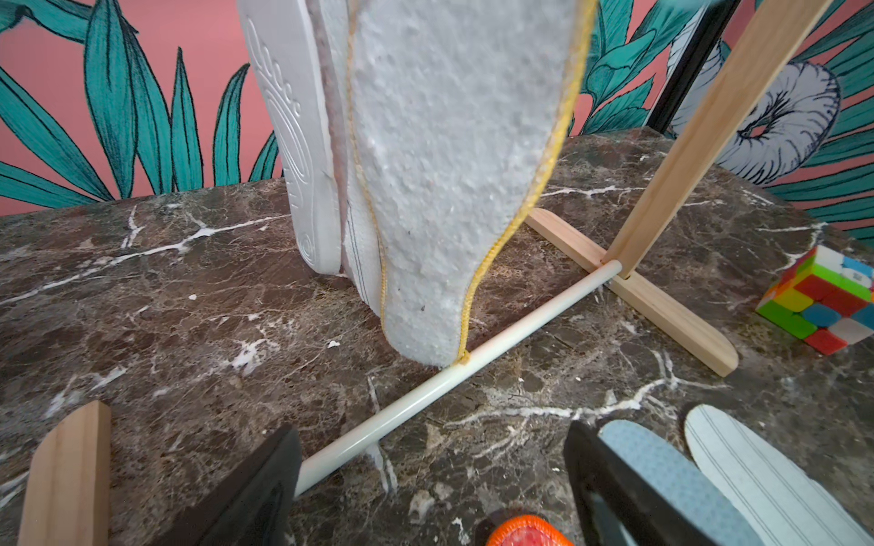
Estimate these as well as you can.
Q: Along the hand's own axes, what displacement gets it to the insole located at (793,513)?
A: right: 23 cm, then down: 13 cm, then forward: 4 cm B: right: 23 cm, then up: 13 cm, then forward: 4 cm C: left: 23 cm, then down: 13 cm, then forward: 4 cm D: left: 23 cm, then up: 13 cm, then forward: 4 cm
A: A
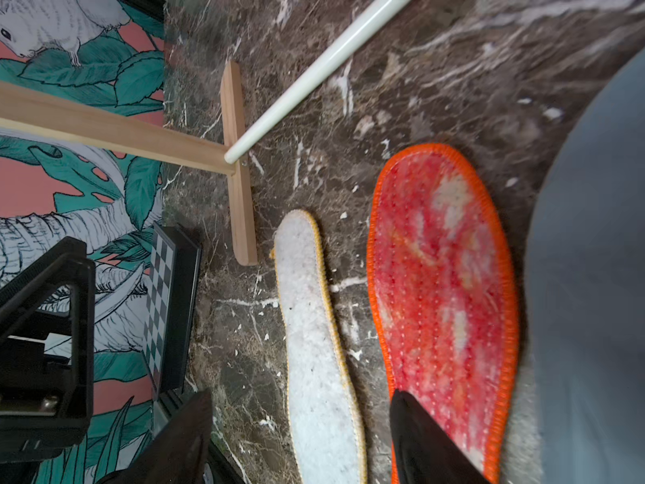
Q: Along the hand's own axes, what displacement gets it to the red-orange insole?
A: right: 8 cm, then up: 0 cm, then forward: 6 cm B: left: 8 cm, then up: 0 cm, then forward: 6 cm
A: A
